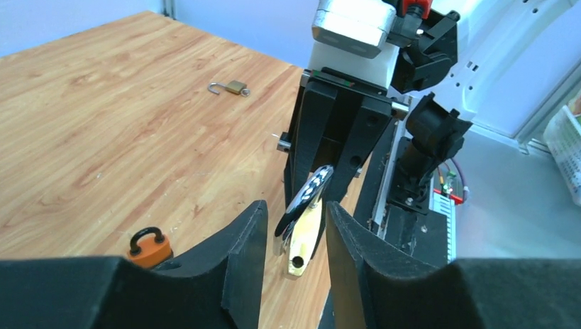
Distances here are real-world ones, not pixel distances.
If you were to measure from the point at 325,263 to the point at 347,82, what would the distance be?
0.491 ft

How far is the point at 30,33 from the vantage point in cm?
61.3

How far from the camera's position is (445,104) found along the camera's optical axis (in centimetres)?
45.3

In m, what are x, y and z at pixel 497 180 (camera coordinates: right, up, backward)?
(0.422, -0.033, -0.610)

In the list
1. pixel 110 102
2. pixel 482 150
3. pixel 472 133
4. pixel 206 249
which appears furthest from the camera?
pixel 472 133

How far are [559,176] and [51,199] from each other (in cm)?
95.2

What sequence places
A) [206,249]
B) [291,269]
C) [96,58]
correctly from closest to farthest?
[206,249] → [291,269] → [96,58]

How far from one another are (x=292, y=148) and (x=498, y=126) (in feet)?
2.348

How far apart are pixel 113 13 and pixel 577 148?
43.32 inches

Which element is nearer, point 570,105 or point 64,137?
point 64,137

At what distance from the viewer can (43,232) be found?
0.359 m

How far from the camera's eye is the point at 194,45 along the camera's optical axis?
764 mm

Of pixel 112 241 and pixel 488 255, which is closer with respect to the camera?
pixel 112 241

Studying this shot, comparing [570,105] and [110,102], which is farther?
[570,105]

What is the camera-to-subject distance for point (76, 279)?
3.4 cm

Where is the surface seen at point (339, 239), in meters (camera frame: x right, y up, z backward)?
(0.015, -0.023, -0.092)

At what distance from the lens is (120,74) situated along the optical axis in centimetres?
61.5

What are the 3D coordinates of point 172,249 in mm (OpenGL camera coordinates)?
(-145, -104, -376)

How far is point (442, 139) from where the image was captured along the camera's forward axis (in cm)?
46.9

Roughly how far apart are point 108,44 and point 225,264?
787 mm

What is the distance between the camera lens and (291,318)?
0.345 meters

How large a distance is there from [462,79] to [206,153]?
15.93 inches

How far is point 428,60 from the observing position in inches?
11.37
